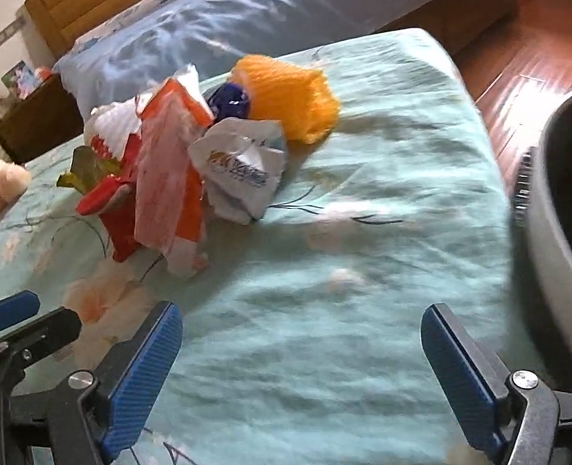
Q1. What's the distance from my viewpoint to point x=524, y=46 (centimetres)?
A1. 110.0 centimetres

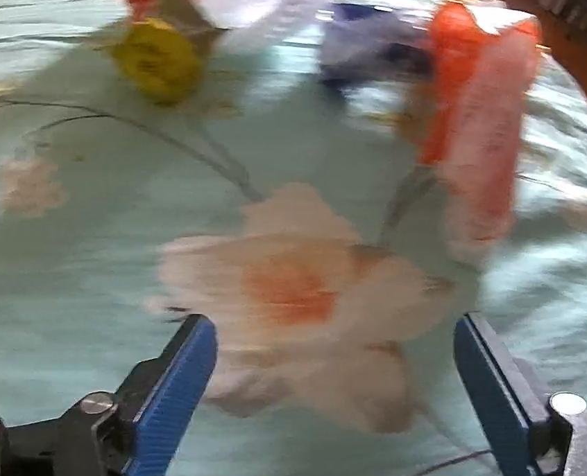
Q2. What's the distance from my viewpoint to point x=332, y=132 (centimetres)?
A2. 21.7 centimetres

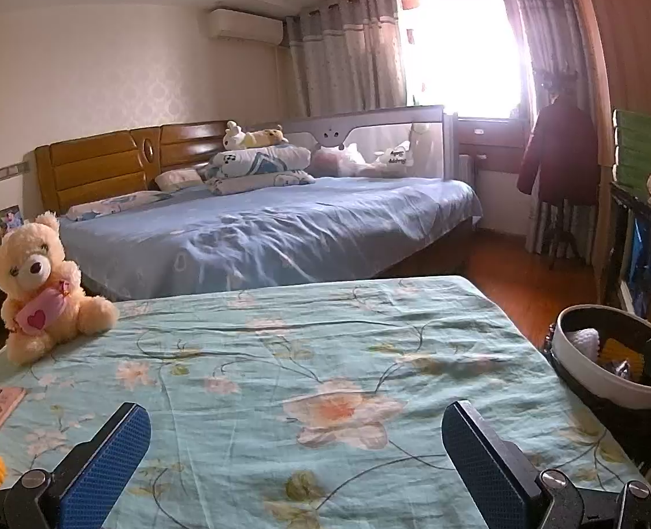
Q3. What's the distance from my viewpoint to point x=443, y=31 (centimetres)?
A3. 252.1 centimetres

